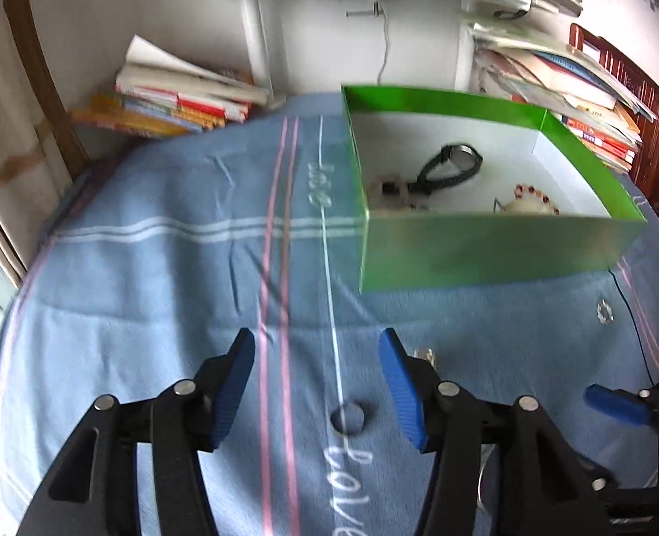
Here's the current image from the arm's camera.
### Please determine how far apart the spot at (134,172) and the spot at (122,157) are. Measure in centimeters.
9.1

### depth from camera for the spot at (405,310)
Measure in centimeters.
18.3

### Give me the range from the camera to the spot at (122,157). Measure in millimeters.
348

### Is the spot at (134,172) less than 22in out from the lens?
yes

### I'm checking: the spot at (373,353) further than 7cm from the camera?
yes

